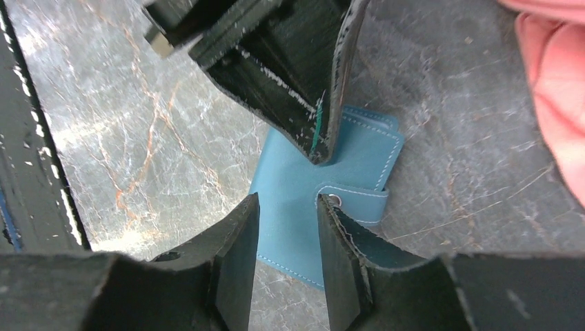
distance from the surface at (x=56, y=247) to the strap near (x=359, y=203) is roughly 248 millimetres
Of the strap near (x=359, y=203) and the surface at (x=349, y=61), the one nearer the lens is the surface at (x=349, y=61).
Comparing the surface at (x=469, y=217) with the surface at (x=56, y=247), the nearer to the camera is the surface at (x=469, y=217).
